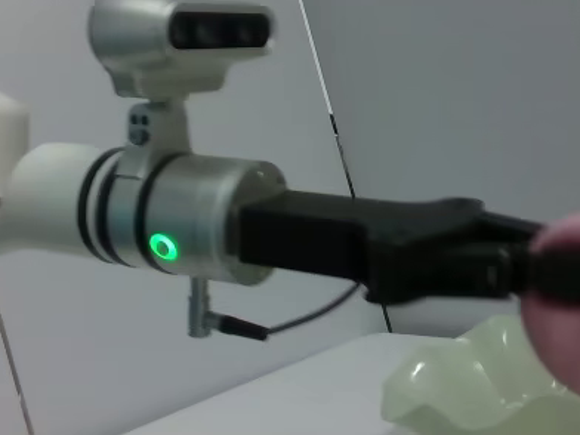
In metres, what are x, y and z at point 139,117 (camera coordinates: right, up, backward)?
(-0.077, 0.052, -0.460)

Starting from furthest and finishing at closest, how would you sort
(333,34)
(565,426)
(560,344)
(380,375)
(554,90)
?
1. (333,34)
2. (380,375)
3. (554,90)
4. (565,426)
5. (560,344)

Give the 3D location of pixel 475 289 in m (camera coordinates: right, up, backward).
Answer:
(0.079, -0.030, -0.383)

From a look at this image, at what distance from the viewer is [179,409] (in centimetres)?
92.6

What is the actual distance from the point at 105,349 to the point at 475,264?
0.589m

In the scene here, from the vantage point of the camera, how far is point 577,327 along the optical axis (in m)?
0.363

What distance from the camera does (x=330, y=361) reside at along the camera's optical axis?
0.945m

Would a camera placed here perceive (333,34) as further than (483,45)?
Yes

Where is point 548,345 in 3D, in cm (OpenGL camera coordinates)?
(10.6, -5.3, -37.3)

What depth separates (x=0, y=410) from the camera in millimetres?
855

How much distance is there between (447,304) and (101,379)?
35.4cm

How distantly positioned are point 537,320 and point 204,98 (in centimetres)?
62.5

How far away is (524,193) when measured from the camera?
2.523 feet

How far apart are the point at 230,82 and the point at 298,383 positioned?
0.325 meters

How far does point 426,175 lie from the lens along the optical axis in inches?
34.84

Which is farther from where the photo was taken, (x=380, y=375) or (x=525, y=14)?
(x=380, y=375)

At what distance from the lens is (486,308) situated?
2.831 ft

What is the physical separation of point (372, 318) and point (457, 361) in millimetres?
376

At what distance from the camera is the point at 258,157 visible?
96.9cm

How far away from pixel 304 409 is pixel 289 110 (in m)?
0.342

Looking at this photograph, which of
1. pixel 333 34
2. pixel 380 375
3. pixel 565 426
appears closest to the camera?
pixel 565 426

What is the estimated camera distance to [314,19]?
98.5 cm

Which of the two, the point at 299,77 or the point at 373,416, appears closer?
the point at 373,416
